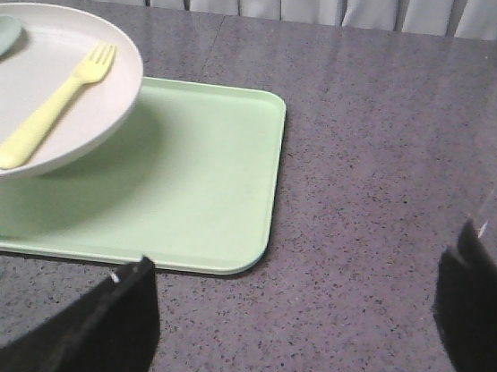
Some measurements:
**Question:** In the tool frame, what is the left/right and up/down move toward the pale blue-green spoon? Measure in metres. Number only. Count right and down as positive.
**Answer:** -0.26, -0.05

**Question:** I need the approach-axis distance from the fingertips to the pale blue-green spoon. Measure in metres. Number only.
**Answer:** 0.34

**Question:** In this image, how far are the gripper's fingertips from the light-green tray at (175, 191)? Measure in metres. Number only.
**Answer:** 0.30

